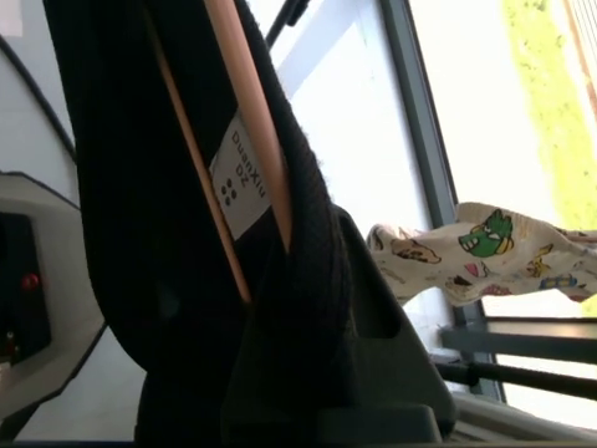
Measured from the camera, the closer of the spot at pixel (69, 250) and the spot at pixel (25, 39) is the spot at pixel (69, 250).
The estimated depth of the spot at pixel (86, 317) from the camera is 777 millimetres.
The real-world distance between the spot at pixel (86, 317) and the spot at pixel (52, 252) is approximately 150 millimetres.
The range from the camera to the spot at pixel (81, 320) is 775 millimetres.
